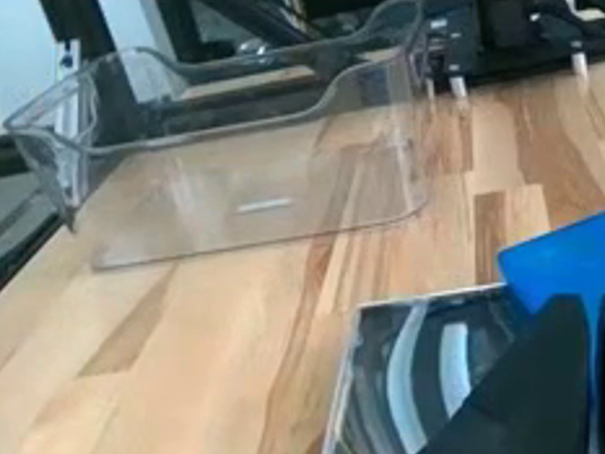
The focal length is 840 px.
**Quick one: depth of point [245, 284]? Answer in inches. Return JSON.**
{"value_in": 20.4}

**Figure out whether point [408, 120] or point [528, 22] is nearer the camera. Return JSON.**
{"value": "point [408, 120]"}

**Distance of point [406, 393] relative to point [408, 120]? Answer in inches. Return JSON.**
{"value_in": 7.9}

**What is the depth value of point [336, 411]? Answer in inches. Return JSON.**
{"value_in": 14.5}

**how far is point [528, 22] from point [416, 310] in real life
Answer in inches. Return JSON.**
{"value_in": 15.6}

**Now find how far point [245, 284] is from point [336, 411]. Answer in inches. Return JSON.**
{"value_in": 6.4}

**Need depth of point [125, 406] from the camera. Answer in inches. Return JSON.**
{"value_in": 17.4}

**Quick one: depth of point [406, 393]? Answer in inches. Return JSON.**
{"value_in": 14.3}

